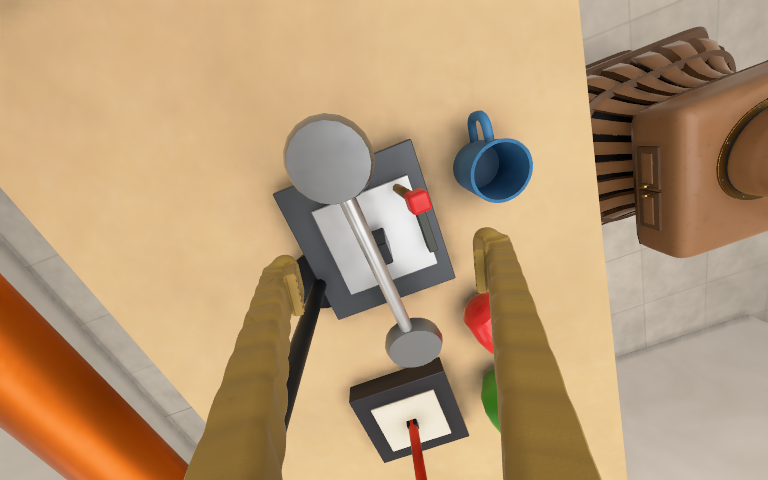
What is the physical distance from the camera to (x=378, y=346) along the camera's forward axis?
19.75 inches

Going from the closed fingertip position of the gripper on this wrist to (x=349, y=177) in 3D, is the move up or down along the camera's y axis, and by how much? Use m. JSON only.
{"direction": "up", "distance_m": 0.072}

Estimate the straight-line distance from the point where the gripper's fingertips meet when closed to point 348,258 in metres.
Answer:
0.178

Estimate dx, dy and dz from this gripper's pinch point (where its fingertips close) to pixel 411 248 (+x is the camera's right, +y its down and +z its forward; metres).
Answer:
(0.038, -0.008, 0.170)

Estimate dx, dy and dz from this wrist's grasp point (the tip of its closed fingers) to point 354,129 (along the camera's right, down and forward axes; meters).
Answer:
(-0.025, -0.106, -0.016)

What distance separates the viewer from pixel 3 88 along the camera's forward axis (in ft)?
1.110

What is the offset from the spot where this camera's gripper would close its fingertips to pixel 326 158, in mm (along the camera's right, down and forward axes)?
(-48, -85, -10)

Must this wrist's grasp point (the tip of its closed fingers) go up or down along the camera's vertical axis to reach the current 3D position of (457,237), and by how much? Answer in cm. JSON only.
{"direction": "up", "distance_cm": 2.4}

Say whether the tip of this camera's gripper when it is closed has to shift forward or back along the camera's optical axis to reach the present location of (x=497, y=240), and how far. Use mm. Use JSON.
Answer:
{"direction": "back", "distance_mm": 32}

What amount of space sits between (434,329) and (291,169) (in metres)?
0.248

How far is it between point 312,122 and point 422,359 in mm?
306

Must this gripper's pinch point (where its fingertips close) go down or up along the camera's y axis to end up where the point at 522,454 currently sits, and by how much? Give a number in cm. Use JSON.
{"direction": "down", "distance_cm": 2.7}

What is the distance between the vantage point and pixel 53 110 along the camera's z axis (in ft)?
1.145

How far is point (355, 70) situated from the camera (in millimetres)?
353

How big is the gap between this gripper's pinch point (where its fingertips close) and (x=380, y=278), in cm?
6.1

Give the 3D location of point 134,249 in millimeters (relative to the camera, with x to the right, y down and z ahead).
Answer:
(-372, 14, 415)

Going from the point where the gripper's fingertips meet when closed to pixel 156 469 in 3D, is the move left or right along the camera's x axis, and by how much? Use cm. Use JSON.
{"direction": "left", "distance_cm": 9.9}

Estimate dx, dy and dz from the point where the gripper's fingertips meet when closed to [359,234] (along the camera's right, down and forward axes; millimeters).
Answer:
(-25, -25, 29)

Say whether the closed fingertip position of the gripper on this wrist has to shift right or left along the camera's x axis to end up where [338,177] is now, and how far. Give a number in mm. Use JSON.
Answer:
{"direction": "left", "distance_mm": 40}
